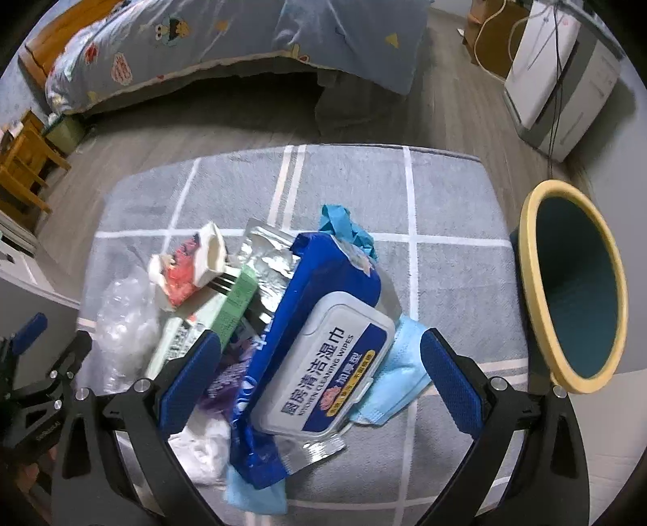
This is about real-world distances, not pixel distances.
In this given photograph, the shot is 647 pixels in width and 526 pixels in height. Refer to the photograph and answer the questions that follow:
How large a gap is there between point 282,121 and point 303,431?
2.282 feet

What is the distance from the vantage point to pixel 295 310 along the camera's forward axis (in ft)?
0.364

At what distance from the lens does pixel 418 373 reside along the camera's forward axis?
15.0 cm

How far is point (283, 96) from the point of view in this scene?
652 millimetres

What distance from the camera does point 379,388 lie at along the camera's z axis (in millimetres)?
153

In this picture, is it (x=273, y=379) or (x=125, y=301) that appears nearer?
(x=273, y=379)

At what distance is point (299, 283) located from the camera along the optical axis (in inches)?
4.34

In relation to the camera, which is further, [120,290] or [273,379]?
[120,290]

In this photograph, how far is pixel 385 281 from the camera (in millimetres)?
145

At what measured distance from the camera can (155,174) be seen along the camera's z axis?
0.870 feet

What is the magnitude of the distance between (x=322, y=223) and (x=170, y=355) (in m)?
0.156

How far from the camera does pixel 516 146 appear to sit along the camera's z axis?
0.559 metres

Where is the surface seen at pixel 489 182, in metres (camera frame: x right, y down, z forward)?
(0.197, -0.095, 0.228)

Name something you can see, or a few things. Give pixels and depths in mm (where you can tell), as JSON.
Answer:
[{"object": "blue cartoon-print duvet", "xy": [251, 36]}, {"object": "bin", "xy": [574, 289]}, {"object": "blue wipes pack", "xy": [319, 356], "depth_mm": 122}]

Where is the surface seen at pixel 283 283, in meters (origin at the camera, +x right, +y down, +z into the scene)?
(-0.026, 0.013, 0.174)

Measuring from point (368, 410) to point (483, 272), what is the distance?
15.7 cm

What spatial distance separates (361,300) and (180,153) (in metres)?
0.721
